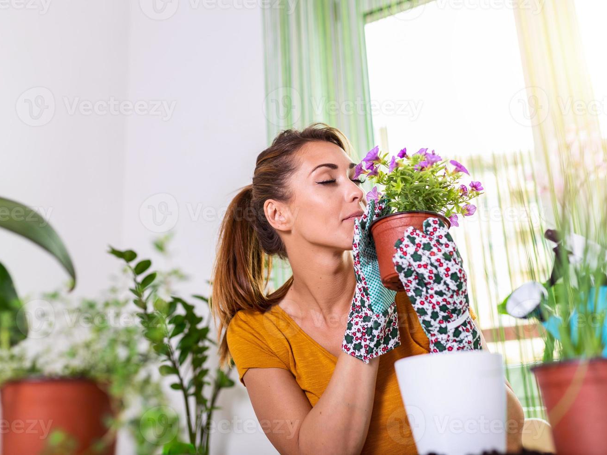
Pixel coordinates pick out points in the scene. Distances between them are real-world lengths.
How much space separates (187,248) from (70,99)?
75 cm

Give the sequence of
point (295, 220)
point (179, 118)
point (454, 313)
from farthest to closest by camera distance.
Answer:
point (179, 118)
point (295, 220)
point (454, 313)

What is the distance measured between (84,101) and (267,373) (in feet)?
4.90

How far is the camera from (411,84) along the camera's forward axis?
1.90 metres

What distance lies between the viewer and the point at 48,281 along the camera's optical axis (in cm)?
167

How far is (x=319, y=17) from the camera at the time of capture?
2.08 metres

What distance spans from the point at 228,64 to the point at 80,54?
2.02 feet

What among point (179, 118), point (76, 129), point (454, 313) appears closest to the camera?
point (454, 313)

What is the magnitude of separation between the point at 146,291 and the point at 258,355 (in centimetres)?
112

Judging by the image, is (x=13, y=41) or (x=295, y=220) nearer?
(x=295, y=220)

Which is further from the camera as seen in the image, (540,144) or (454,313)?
(540,144)

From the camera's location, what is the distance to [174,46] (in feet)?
7.91

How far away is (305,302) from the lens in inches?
51.0

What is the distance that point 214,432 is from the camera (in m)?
1.94

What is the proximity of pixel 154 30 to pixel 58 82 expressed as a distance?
2.43ft

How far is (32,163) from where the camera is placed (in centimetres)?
172

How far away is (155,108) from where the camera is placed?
239 centimetres

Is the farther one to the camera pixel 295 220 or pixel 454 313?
pixel 295 220

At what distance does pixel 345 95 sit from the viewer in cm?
192

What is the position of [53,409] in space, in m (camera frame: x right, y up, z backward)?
(-0.20, -0.14, -0.39)

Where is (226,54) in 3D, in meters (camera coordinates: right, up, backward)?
(-0.36, 0.80, -2.29)

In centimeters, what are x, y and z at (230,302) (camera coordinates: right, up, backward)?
(-20, -20, -134)

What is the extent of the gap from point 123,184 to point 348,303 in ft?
4.76
